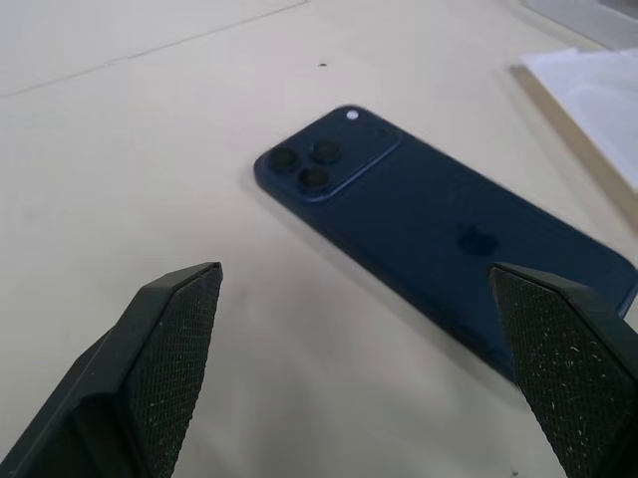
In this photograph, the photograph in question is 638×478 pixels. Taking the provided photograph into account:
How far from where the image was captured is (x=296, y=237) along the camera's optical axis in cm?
16.9

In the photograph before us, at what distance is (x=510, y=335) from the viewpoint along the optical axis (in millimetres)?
91

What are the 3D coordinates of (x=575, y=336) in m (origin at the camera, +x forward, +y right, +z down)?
(0.068, 0.044, 0.017)

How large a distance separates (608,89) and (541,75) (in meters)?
0.038

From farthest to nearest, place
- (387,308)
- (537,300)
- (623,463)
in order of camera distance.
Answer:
(387,308), (537,300), (623,463)

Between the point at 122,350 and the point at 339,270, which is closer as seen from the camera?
the point at 122,350

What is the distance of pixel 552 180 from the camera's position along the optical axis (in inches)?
7.52

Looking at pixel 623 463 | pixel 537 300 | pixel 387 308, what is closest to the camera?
pixel 623 463

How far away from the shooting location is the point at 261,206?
0.587ft

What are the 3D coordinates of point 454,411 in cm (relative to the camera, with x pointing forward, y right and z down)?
(11.9, 4.1, 5.3)

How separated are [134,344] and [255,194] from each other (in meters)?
0.127

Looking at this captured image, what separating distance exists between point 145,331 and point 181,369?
0.048 feet

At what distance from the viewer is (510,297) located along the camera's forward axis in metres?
0.092

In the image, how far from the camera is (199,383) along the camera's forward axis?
87 mm

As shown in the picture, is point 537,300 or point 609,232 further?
point 609,232

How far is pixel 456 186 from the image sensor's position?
171 mm

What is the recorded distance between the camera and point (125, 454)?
0.060 metres

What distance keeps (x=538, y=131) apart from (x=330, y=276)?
0.147 metres

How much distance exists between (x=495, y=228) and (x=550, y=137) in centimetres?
8.9

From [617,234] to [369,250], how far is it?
116 mm

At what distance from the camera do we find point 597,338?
6.3 cm

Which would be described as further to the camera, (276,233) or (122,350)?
(276,233)

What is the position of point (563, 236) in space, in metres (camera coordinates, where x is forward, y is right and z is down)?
(0.157, 0.098, -0.001)
